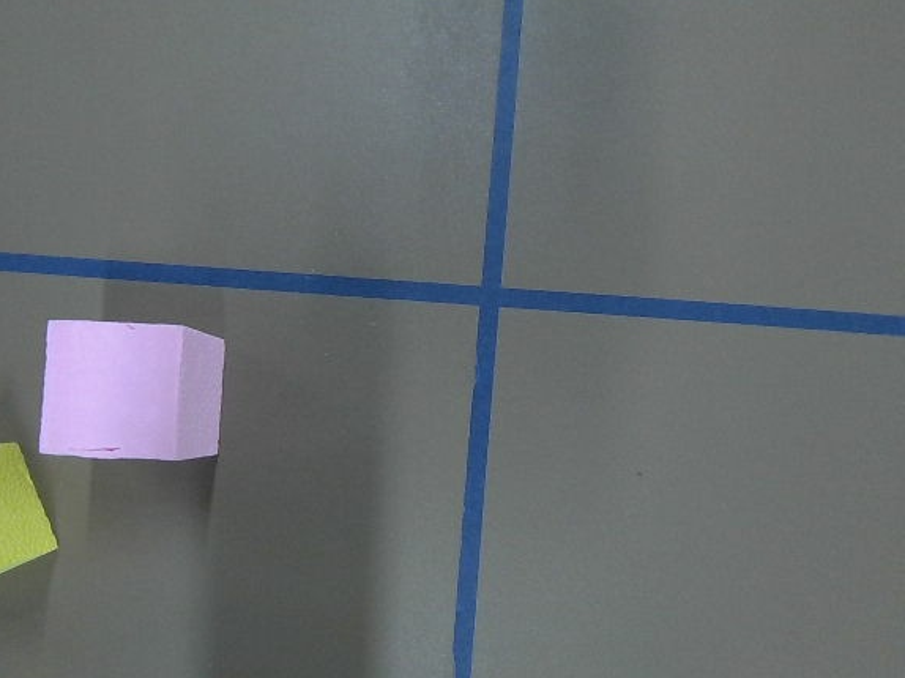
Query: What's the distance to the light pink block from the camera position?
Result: That's 32.1 centimetres.
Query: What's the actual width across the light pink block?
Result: The light pink block: about 8.3 centimetres.
